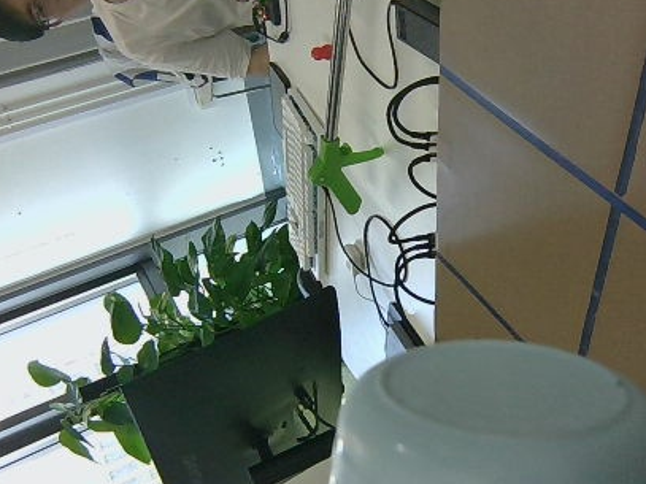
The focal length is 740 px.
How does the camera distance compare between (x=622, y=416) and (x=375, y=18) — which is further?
(x=375, y=18)

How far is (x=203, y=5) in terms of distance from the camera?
1570mm

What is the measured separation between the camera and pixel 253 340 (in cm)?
103.3

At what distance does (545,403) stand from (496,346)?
0.02m

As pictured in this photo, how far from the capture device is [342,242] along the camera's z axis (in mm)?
1277

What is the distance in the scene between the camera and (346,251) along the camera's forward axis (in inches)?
53.55

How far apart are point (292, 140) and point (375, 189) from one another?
265 millimetres

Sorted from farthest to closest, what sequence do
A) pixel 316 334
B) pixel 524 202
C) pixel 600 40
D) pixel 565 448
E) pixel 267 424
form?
1. pixel 267 424
2. pixel 316 334
3. pixel 524 202
4. pixel 600 40
5. pixel 565 448

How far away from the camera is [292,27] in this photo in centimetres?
120.0

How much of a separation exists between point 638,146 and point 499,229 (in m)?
0.23

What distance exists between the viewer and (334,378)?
1197mm

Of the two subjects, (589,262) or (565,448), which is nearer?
(565,448)

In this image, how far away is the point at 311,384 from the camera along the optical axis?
1.17 meters

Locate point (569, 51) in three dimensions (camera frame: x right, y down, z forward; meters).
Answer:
(0.177, -0.138, 0.520)

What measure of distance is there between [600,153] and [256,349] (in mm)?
638

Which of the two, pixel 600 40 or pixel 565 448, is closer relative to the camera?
pixel 565 448

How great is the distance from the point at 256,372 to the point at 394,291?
10.67 inches

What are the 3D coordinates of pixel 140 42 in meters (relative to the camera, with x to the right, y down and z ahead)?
(-0.382, -0.422, 1.602)

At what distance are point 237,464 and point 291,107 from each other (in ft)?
1.98

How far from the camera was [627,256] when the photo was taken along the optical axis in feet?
1.78

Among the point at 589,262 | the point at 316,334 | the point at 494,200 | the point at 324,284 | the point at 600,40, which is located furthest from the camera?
the point at 324,284

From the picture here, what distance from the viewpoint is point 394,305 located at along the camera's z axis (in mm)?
1232

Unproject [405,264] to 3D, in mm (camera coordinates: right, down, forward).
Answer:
(115, 31, 1024)
